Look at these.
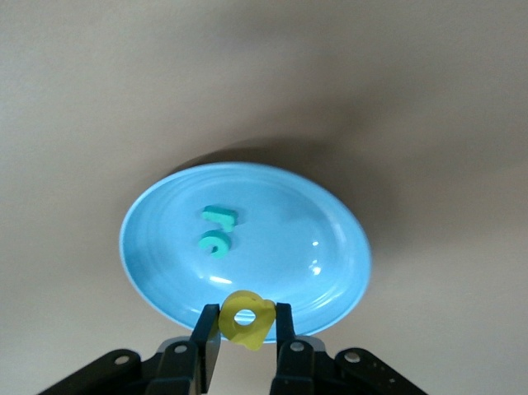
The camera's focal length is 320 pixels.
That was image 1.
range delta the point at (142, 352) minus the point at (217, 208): 0.13 m
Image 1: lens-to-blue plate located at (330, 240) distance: 0.25 m
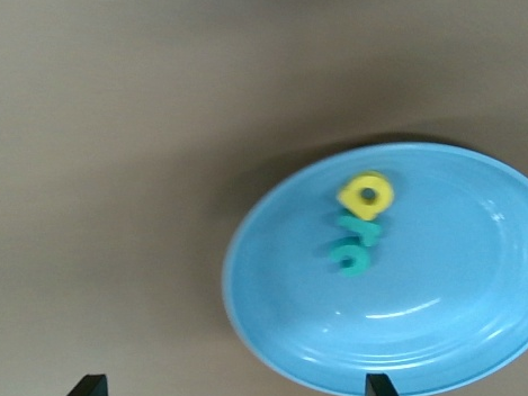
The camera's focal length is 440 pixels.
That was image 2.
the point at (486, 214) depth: 0.24 m
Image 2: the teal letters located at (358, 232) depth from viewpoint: 0.25 m
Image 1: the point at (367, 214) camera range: 0.24 m
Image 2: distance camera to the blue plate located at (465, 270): 0.26 m
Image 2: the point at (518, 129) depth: 0.22 m
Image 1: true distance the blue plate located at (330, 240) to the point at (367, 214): 0.03 m
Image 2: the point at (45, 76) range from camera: 0.23 m
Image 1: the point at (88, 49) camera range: 0.19 m
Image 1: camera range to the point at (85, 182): 0.24 m
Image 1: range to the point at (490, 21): 0.17 m
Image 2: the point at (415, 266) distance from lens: 0.26 m
